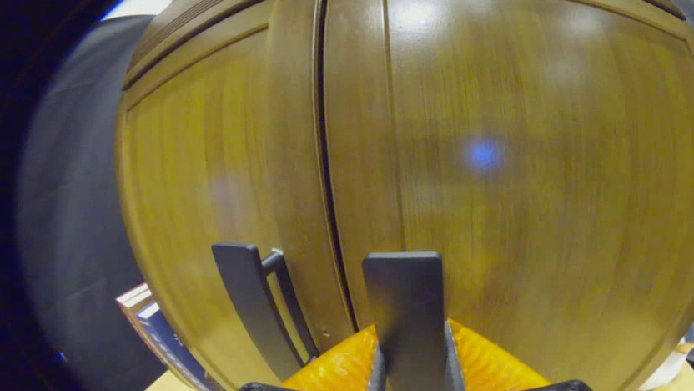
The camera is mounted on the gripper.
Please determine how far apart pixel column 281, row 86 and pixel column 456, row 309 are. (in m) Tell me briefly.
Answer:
Best guess: 0.171 m.
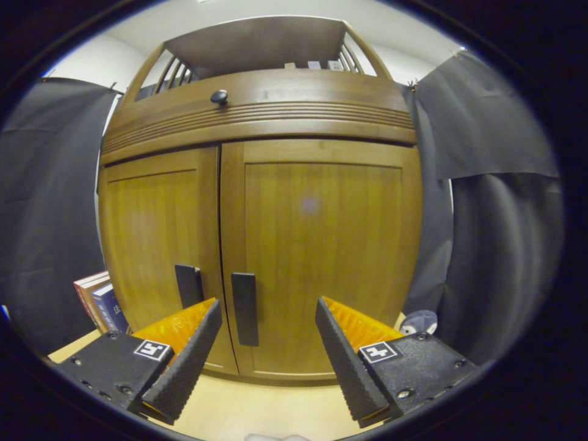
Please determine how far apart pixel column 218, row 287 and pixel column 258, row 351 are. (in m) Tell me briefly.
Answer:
Best guess: 0.171 m.
